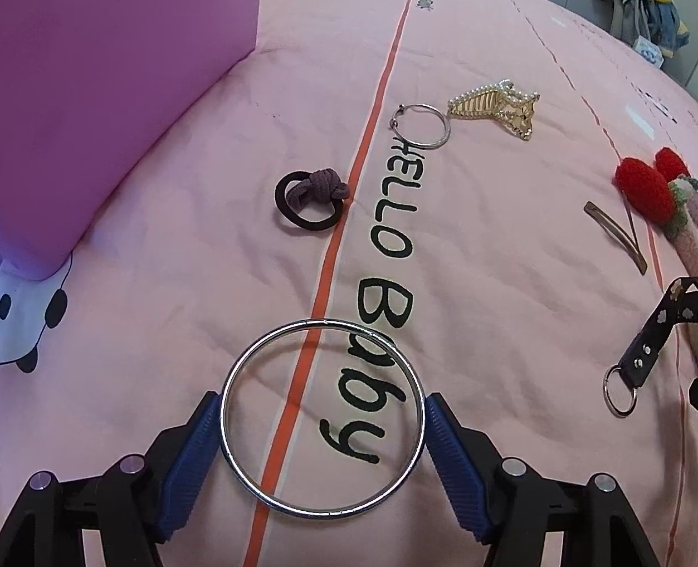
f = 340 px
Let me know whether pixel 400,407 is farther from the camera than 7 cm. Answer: Yes
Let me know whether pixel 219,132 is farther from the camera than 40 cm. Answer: No
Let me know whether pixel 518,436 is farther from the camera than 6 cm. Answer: Yes
